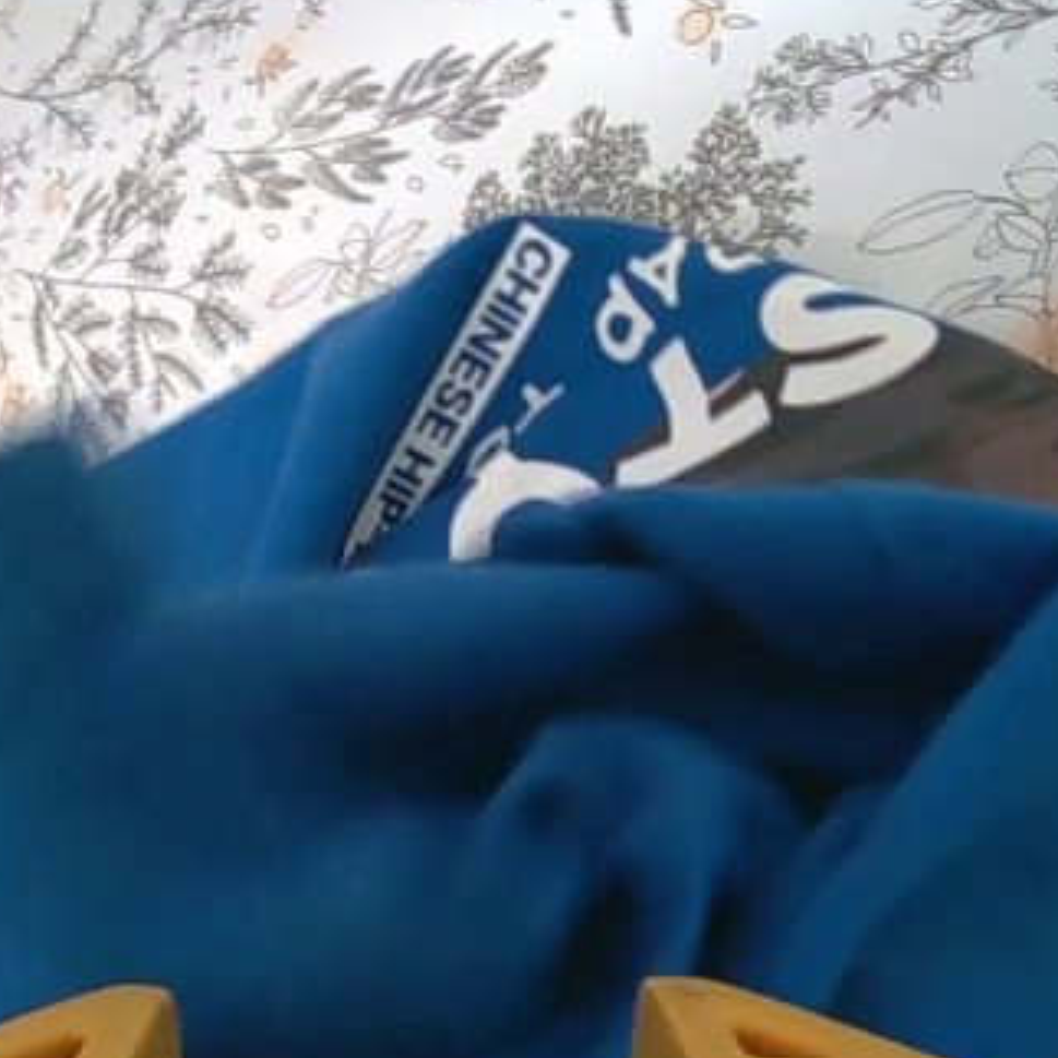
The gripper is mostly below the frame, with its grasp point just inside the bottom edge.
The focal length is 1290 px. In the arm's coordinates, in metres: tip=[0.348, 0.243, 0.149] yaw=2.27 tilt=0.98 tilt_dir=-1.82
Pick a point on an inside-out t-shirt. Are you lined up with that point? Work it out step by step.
Inside-out t-shirt: at (660, 781)
Spot straight below the gripper: (846, 1008)
Gap right in the picture ≈ -0.027 m
Gap up in the picture ≈ 0.030 m
Picture right, in the arm's axes = (cos(yaw), sin(yaw)) = (cos(2.27), sin(2.27)) = (-0.644, 0.765)
Picture up, in the arm's axes = (-sin(yaw), cos(yaw)) = (-0.765, -0.644)
Move = gap right · picture right + gap up · picture up = -0.027 · (-0.644, 0.765) + 0.030 · (-0.765, -0.644) = (-0.006, -0.040) m
New position = tip + move = (0.348, 0.243) + (-0.006, -0.040) = (0.342, 0.203) m
Length of the move = √((-0.006)² + (-0.040)²) = 0.040 m
Lined up (within 0.02 m)? 0.040 ≥ 0.02, so no
